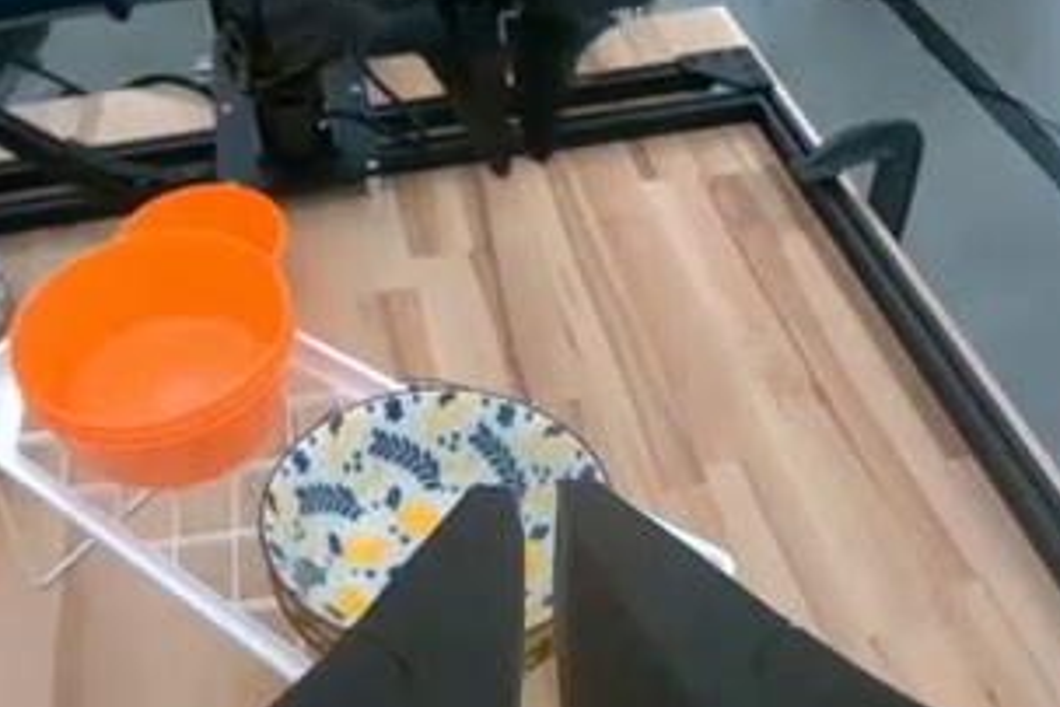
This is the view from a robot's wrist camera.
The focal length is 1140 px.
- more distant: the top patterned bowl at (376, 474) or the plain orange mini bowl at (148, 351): The plain orange mini bowl.
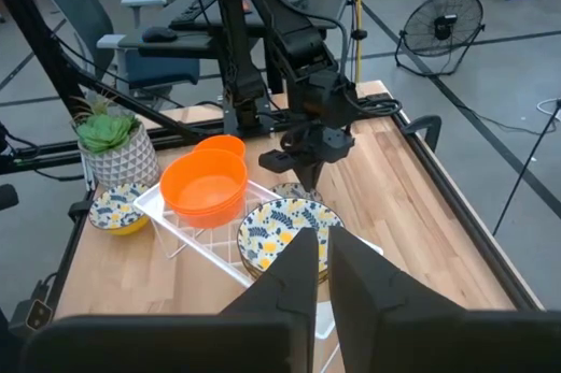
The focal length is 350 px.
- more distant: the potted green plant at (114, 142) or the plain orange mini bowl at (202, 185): The potted green plant.
